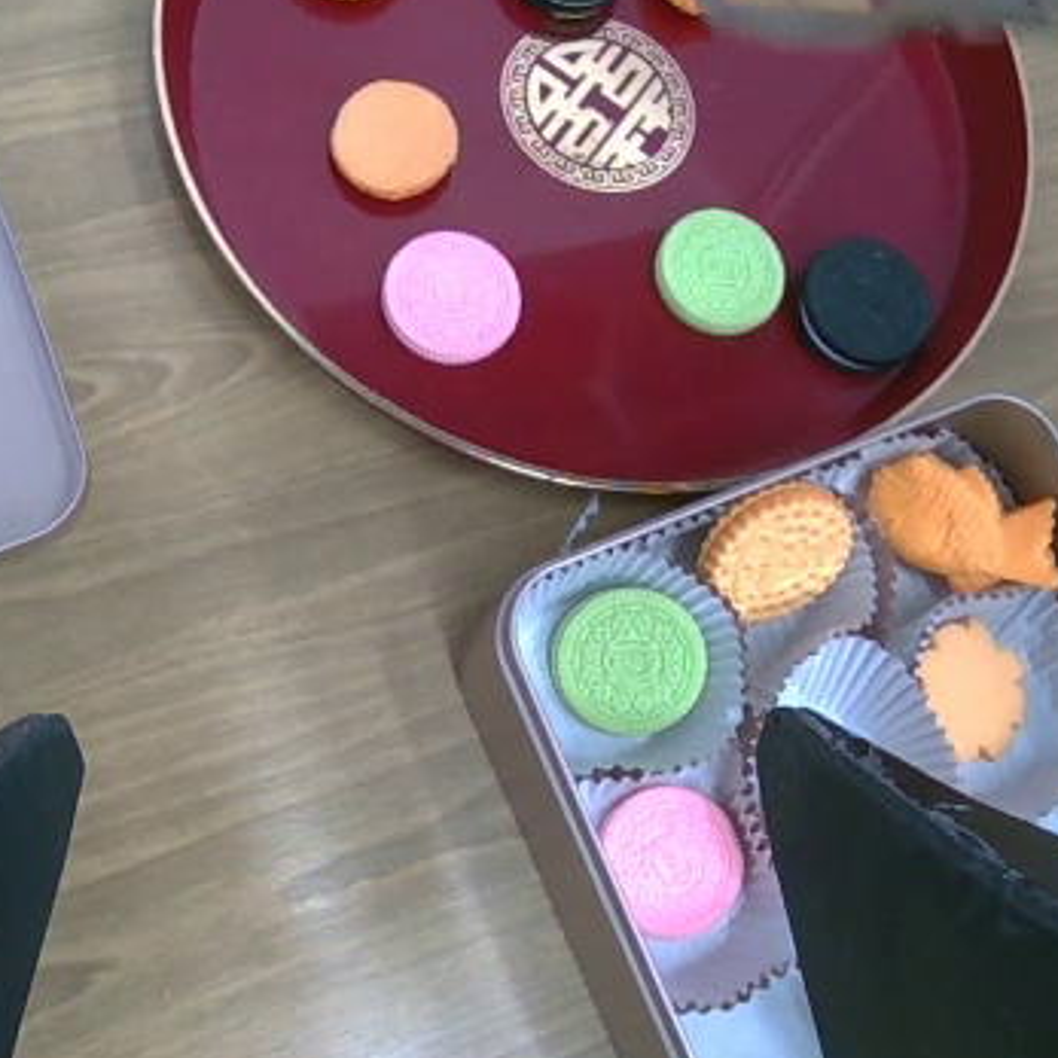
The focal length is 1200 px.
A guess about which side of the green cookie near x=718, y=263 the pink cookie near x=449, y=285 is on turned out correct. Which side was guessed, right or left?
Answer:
left
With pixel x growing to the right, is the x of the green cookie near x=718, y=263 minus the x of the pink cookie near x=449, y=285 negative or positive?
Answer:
positive
